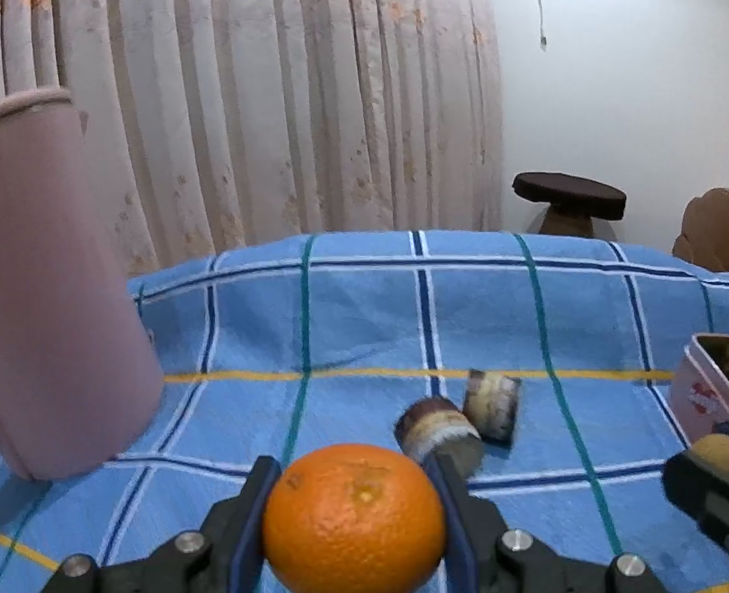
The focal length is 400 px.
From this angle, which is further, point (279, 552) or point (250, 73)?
point (250, 73)

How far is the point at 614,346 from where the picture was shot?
0.758 ft

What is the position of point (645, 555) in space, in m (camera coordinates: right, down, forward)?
(0.128, 0.106, 0.114)

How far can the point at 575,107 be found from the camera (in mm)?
1932

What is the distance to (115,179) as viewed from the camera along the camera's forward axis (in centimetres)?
69.0

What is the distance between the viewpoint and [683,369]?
0.187m

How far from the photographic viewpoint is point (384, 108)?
1.306 m

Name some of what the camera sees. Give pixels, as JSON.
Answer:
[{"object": "tall pink jug", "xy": [10, 312]}]

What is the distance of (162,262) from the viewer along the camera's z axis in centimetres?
83.4

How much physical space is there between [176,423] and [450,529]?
191mm

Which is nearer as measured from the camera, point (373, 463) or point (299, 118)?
point (373, 463)

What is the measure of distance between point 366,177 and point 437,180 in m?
0.623

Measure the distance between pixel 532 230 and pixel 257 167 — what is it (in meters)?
1.933

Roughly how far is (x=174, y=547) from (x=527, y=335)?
0.234 m

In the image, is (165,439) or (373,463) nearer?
(373,463)

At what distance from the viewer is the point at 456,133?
5.984 feet

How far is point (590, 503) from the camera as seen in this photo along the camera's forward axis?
14.5 centimetres

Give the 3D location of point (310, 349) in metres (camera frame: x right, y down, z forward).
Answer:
(-0.035, 0.034, 0.252)
